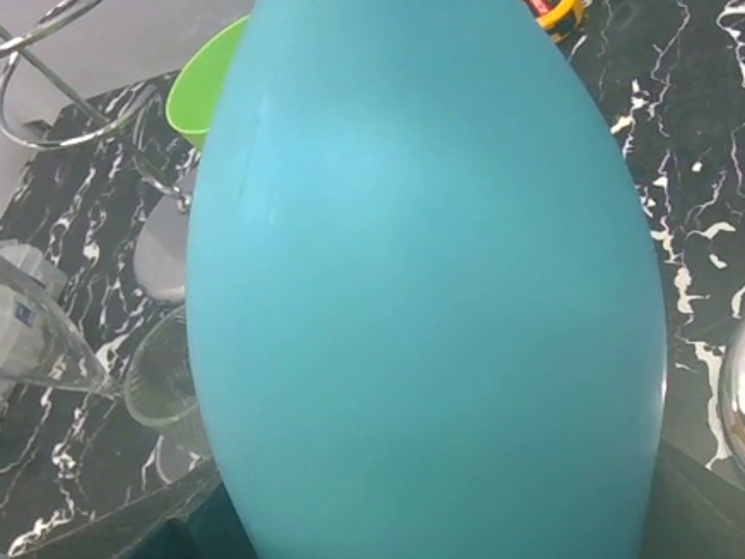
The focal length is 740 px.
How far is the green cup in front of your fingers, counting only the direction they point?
25.8 cm
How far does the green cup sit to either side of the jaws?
12.3 cm left
